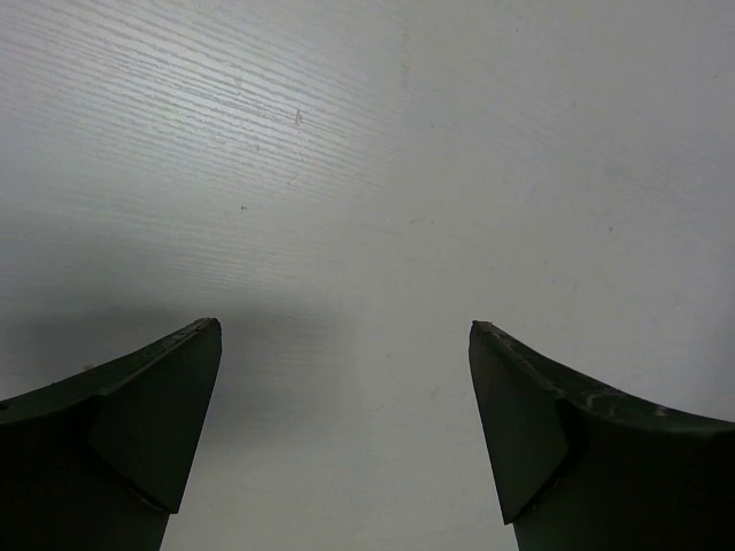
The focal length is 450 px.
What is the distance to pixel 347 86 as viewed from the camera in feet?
0.743

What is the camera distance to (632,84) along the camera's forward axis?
0.318m

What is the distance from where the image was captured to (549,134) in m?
0.293

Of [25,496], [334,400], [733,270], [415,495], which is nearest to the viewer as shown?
[25,496]

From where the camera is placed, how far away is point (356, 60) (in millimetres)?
226

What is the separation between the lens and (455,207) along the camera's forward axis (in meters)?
0.272

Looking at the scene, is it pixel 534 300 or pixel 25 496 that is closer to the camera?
pixel 25 496

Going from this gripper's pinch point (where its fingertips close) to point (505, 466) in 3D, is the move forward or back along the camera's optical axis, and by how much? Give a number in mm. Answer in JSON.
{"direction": "back", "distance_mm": 38}

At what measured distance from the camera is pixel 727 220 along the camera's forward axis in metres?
0.413

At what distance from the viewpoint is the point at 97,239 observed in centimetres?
19.2

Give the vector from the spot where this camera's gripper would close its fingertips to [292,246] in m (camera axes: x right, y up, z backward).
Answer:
(-0.029, 0.034, -0.082)

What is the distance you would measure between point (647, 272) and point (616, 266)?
0.141ft

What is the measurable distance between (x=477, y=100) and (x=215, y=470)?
0.834 feet

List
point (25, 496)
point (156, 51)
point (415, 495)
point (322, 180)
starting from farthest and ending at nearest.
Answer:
1. point (415, 495)
2. point (322, 180)
3. point (156, 51)
4. point (25, 496)

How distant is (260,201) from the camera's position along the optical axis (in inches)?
8.65

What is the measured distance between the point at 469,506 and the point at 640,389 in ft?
0.659

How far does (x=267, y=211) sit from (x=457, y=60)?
13.8cm

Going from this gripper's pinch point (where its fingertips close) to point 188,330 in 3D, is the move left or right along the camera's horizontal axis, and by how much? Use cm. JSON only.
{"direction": "left", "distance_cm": 4.4}

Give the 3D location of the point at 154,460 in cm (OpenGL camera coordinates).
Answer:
(-4.8, -4.2, -10.4)

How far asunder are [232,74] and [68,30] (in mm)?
63

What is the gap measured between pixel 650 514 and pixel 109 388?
0.093 m

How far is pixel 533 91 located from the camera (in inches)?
11.00

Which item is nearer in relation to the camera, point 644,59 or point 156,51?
point 156,51

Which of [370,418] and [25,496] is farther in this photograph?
[370,418]

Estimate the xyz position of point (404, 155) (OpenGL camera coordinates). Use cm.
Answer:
(2.5, 6.9, -24.9)

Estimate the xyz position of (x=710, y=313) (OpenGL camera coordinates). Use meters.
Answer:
(0.344, -0.033, -0.436)

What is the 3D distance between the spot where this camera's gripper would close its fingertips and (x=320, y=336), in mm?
103
